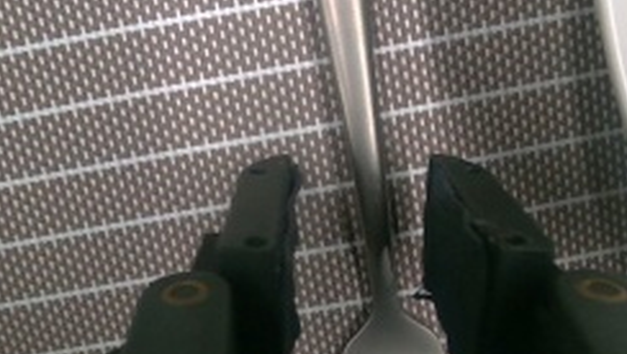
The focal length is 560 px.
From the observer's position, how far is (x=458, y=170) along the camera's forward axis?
89 millimetres

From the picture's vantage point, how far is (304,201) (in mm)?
117

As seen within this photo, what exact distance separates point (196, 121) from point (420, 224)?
0.051 metres

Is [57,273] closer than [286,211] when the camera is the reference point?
No

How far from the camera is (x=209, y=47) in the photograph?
109mm

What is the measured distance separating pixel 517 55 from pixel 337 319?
6.8 centimetres

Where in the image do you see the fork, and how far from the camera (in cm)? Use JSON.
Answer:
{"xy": [363, 116], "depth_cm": 10.9}

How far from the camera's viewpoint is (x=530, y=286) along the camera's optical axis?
69 millimetres

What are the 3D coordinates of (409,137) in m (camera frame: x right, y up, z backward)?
(0.020, 0.008, -0.115)

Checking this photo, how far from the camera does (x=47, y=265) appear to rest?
4.64 inches

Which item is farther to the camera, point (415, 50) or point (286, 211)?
point (415, 50)

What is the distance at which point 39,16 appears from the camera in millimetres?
106

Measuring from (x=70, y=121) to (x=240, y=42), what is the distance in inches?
1.48

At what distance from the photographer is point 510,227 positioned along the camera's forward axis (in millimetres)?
73

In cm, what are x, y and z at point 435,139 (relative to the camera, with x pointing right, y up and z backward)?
(2.5, 0.8, -11.6)

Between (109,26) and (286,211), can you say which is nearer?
(286,211)

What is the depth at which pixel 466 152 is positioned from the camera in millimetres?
117

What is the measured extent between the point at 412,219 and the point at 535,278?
51mm
